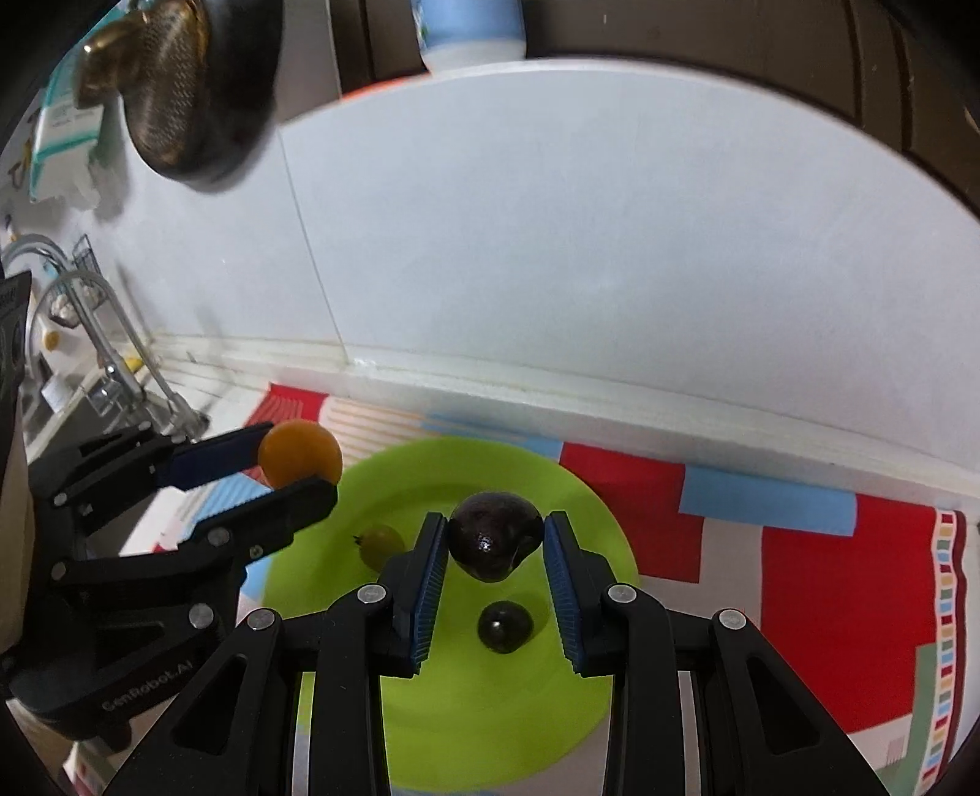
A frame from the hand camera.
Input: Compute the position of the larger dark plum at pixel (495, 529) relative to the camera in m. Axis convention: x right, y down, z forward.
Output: 0.000, 0.032, 0.109
